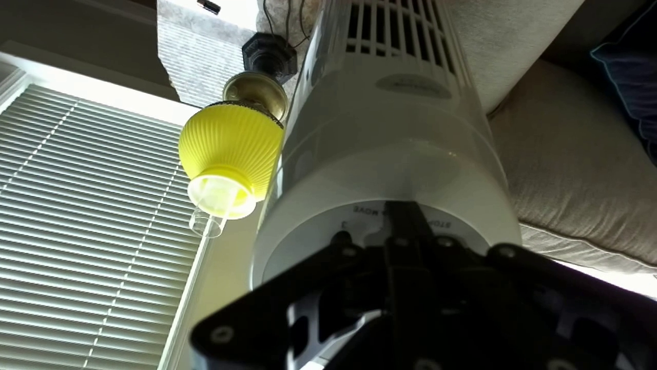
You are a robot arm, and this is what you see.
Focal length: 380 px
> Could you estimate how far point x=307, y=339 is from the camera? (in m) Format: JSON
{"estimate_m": 0.104}
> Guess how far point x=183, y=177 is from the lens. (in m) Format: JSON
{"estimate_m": 1.009}
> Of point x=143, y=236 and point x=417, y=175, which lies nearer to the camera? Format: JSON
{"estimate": "point x=417, y=175"}
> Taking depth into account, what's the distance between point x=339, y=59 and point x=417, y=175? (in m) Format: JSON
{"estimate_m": 0.096}
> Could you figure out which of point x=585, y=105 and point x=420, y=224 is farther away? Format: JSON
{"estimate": "point x=585, y=105"}
